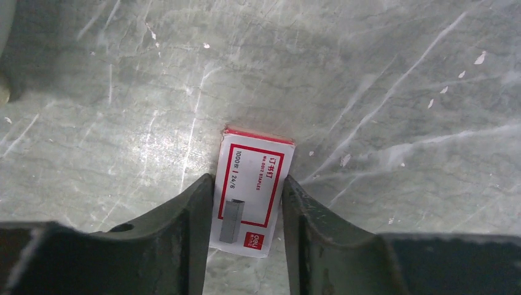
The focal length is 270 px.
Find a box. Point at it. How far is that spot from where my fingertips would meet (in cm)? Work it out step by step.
Where the fingertips would meet: at (248, 180), depth ≈ 14.9 cm
Box: at (255, 153), depth ≈ 13.7 cm
Forward = object depth − fingertip depth = 13.7 − 14.9 = -1.2 cm
Right of the fingertips ≈ 0.4 cm
Down from the fingertips ≈ -1.5 cm
Total distance = √(forward² + right² + down²) = √((-1.2)² + 0.4² + (-1.5)²) = 2.0 cm
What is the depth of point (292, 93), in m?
0.139
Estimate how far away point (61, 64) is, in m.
0.138
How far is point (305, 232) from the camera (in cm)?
7.3
